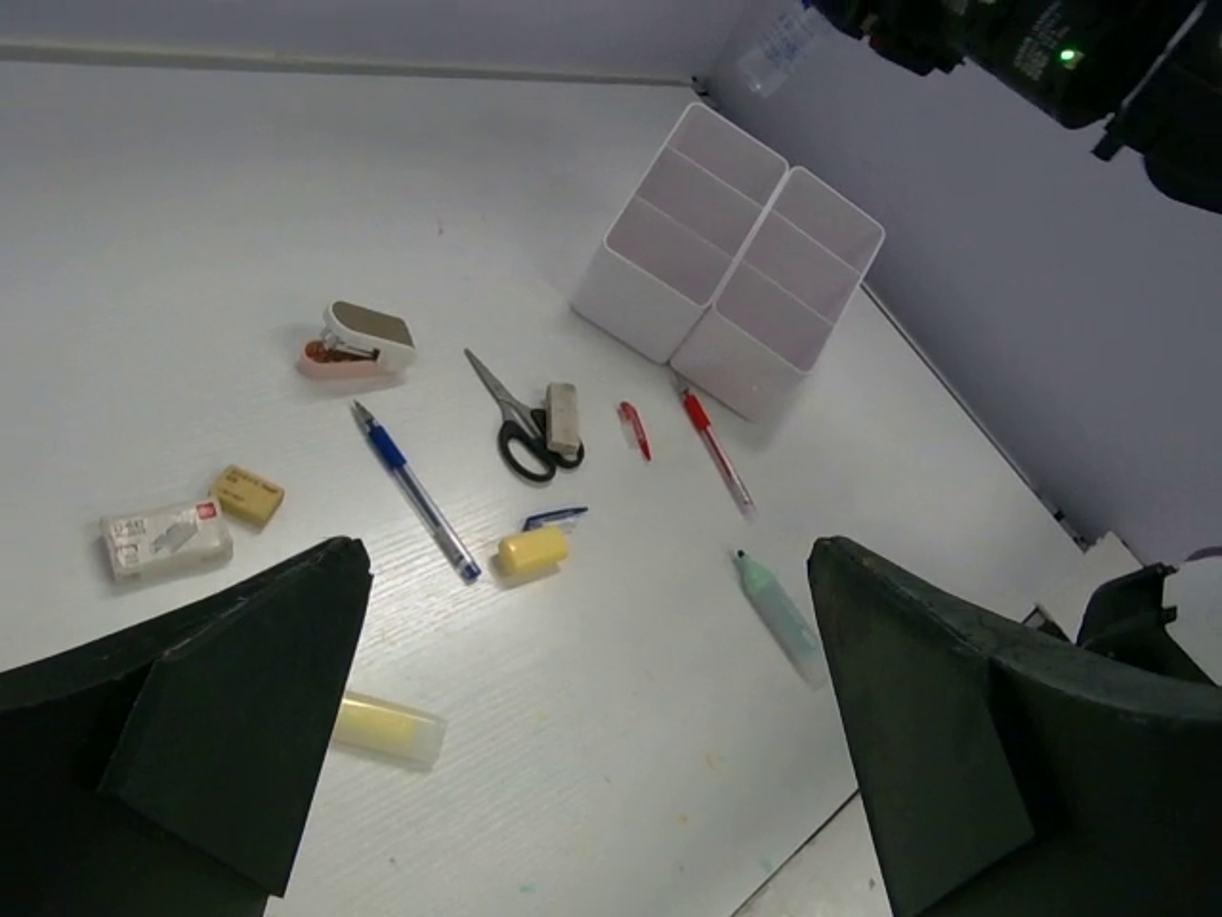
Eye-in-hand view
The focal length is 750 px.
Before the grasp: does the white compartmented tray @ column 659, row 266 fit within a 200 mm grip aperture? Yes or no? yes
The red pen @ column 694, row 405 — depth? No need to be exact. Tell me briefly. Roughly 592 mm from the viewpoint.
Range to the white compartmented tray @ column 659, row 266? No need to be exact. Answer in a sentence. The camera is 595 mm from the white compartmented tray @ column 659, row 266.
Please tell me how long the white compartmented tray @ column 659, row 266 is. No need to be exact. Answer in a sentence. I'd say 196 mm.
